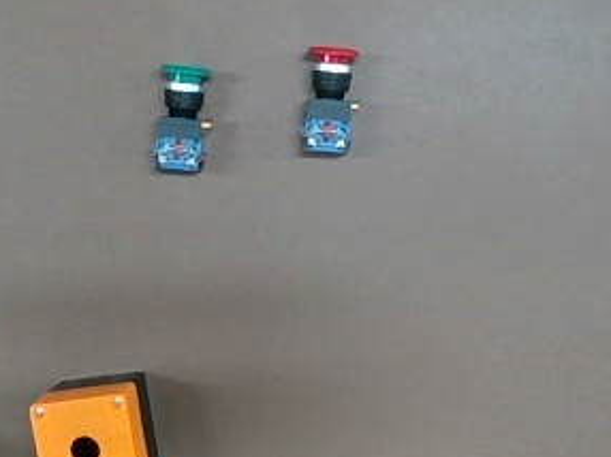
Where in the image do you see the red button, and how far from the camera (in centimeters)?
(332, 99), 61.8 centimeters

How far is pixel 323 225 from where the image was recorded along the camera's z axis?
2.115ft

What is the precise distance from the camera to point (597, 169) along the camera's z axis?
2.069 ft

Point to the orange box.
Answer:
(88,440)

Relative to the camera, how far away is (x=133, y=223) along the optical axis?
65.1 cm

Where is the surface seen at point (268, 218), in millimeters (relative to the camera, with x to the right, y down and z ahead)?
(-29, -7, 646)

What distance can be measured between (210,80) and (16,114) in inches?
6.06

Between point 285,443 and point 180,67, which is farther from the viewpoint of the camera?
point 285,443

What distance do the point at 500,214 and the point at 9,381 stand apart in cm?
41.3

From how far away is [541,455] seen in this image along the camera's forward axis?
65.6 cm

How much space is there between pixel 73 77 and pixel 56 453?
0.283 m

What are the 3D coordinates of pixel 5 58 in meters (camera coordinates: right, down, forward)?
(-0.231, -0.131, 0.642)

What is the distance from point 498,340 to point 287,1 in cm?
31.0

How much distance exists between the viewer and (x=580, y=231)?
25.05 inches

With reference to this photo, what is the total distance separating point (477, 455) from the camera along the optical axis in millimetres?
659

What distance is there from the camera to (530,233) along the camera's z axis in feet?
2.093

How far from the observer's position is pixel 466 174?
0.635 metres
